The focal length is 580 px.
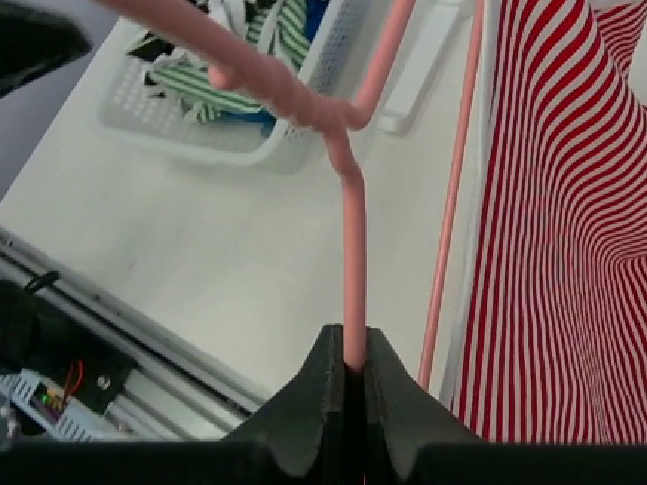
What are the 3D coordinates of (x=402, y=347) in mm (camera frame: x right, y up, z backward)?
(75, -99, -539)

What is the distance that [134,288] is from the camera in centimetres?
69.5

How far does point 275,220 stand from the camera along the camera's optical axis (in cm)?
64.8

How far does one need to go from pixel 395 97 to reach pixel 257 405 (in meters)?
0.35

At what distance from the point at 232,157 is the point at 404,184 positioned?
0.574 feet

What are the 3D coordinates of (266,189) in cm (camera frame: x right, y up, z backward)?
(-6.4, 6.0, -66.9)

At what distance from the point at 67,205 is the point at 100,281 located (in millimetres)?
138

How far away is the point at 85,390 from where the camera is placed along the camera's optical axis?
0.66 m

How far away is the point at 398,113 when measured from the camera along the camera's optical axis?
609 millimetres

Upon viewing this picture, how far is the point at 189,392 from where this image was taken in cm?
61.5

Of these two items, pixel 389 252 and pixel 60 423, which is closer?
pixel 389 252

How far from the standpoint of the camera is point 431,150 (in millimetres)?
600

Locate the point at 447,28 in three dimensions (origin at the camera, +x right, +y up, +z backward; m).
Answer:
(0.134, 0.231, -0.625)

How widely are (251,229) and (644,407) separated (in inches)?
16.80

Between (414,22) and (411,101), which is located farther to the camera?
(414,22)

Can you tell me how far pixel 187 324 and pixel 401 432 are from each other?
595mm

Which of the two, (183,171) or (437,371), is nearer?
(437,371)

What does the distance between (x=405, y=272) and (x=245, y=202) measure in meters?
0.21

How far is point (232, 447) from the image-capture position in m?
0.03

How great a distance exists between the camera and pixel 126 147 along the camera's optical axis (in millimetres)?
788

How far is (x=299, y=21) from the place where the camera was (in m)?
0.61

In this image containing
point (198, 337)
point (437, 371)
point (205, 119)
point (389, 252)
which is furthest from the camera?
point (205, 119)

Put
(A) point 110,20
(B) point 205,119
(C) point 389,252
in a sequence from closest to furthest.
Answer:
(C) point 389,252 < (B) point 205,119 < (A) point 110,20
